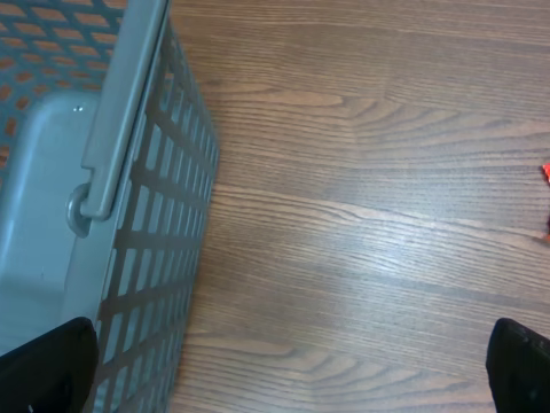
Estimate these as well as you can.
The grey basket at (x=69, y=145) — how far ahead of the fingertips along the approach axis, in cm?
Still 35.9 cm.
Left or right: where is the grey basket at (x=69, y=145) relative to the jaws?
It's left for the grey basket at (x=69, y=145).
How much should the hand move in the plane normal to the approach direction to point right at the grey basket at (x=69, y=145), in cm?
Move the gripper 26.0 cm left and 5.5 cm down.
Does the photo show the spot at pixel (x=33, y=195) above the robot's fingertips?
Yes.
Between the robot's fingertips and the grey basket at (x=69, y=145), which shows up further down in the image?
In the image, the robot's fingertips appear further down.
